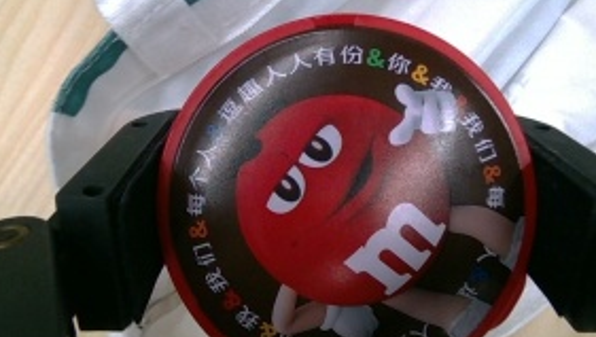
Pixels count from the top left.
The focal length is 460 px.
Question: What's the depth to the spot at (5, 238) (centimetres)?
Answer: 7.0 cm.

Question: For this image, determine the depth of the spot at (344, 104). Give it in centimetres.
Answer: 7.9 cm.

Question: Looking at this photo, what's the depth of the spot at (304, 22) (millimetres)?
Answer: 78 mm.

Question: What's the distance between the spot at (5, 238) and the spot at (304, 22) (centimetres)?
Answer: 5.8 cm.

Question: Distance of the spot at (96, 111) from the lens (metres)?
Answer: 0.159 m.

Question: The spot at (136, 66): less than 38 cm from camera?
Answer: Yes.

